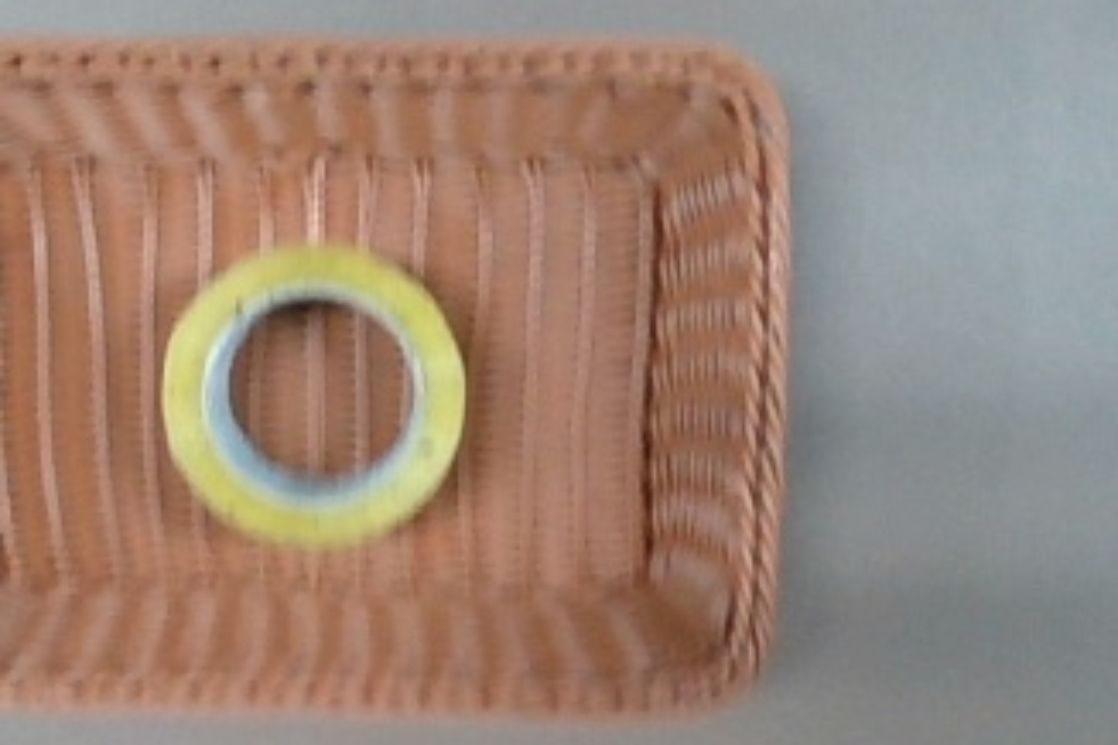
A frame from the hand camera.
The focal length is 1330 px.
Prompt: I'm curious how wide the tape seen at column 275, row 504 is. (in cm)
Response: I'd estimate 11.1cm.

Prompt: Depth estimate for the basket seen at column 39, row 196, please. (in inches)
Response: 20.9in, roughly.

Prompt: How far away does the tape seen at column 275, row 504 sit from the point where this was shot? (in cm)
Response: Approximately 49.7cm.

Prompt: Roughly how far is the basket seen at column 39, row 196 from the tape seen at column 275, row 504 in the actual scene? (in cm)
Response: Best guess: 16.1cm.

